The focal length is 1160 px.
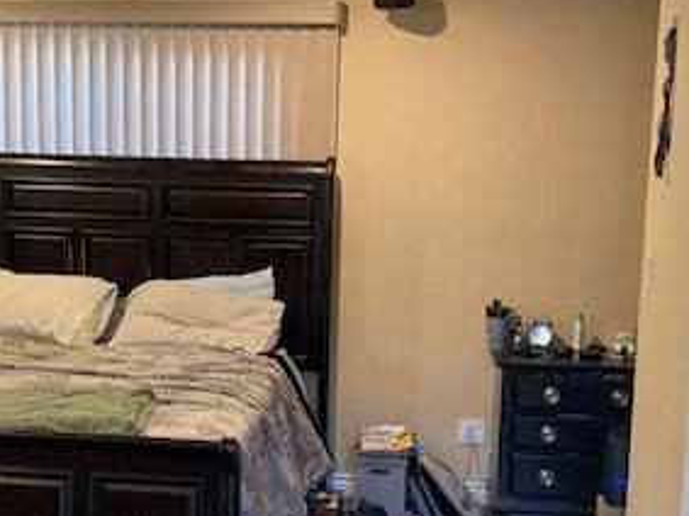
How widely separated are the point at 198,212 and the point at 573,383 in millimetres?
1746

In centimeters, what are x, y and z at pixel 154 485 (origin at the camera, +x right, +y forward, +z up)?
(-51, 309, -62)

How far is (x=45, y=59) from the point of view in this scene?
17.1ft

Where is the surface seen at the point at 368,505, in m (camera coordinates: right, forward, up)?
(0.10, 4.81, -1.04)

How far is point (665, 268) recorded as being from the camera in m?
3.22

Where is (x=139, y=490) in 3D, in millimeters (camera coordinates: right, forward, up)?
(-555, 3092, -631)

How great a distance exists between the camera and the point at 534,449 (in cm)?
484

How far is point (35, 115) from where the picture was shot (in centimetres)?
521

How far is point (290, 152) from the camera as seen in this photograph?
201 inches

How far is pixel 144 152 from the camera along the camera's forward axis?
17.0 ft

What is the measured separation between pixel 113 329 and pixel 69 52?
1307mm

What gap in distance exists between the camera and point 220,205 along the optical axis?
197 inches

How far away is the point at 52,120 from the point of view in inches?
205

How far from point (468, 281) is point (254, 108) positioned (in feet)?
3.97

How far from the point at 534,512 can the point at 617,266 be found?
3.68 ft

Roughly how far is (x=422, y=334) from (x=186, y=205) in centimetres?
119

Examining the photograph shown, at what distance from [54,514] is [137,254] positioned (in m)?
2.07

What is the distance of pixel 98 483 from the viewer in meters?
3.10

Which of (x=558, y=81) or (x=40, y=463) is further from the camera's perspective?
(x=558, y=81)

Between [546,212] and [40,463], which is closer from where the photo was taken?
[40,463]
